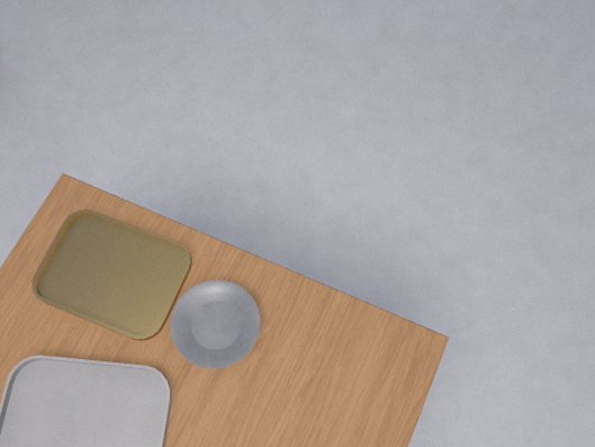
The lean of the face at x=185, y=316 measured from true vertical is 65 degrees.
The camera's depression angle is 65 degrees.
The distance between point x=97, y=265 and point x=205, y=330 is 22 cm.
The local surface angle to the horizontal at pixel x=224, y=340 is 1 degree.
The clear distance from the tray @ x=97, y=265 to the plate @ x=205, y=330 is 1 cm.
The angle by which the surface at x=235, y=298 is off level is 25 degrees.
